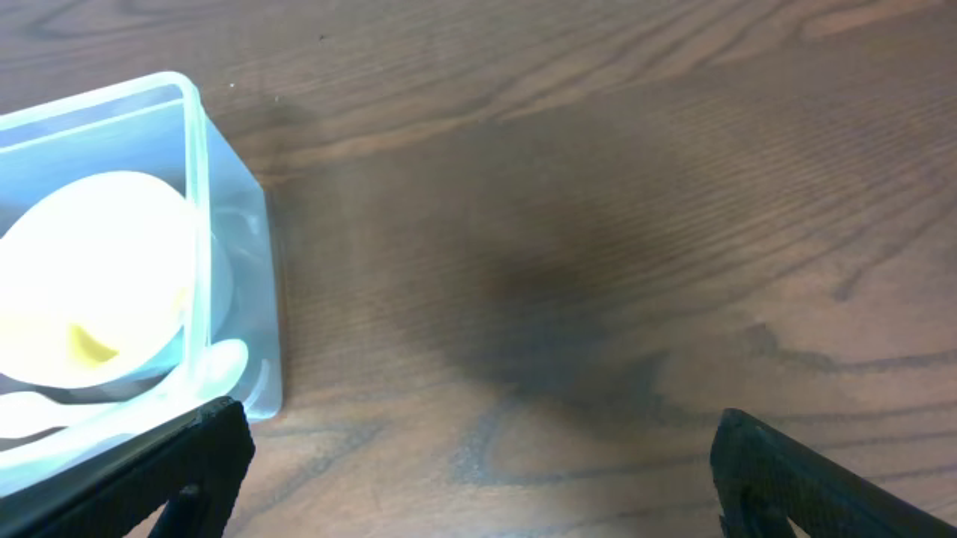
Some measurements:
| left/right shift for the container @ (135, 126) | left by 18.7 cm |
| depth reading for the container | 26.4 cm |
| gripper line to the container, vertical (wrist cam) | up by 3.2 cm |
